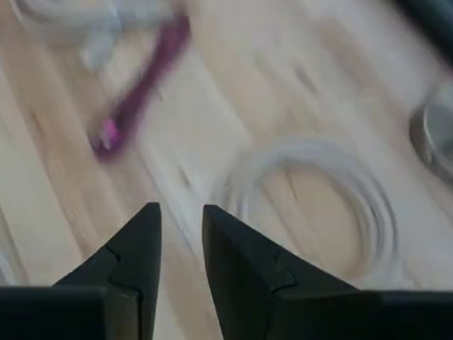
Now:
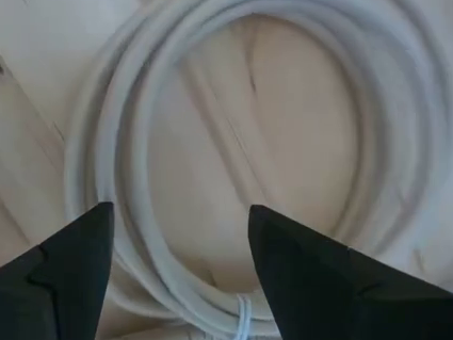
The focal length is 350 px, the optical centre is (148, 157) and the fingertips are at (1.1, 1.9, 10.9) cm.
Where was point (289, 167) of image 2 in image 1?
[321, 231]
